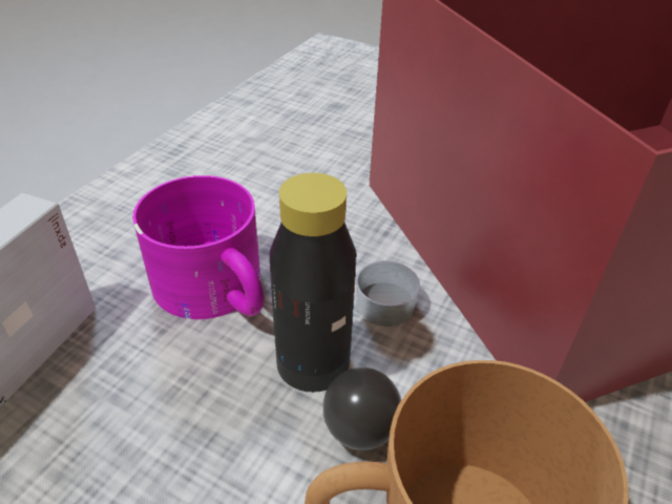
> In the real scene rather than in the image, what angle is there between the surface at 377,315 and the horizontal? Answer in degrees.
85
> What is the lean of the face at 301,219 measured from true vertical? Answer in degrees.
0
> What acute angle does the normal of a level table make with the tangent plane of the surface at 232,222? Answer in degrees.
0
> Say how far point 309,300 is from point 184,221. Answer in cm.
15.2
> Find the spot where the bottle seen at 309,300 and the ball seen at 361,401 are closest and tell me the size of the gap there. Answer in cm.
1.0
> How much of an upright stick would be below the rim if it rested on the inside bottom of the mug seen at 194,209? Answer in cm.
5.4
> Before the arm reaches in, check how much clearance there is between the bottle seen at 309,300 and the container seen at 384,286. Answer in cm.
2.3
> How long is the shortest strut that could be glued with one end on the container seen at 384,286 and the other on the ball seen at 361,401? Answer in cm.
5.2
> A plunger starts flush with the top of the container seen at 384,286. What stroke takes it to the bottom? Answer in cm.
1.7
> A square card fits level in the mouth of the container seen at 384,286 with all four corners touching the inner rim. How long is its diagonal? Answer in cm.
3.7
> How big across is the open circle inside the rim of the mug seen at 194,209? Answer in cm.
6.7
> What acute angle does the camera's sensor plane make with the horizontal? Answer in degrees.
48
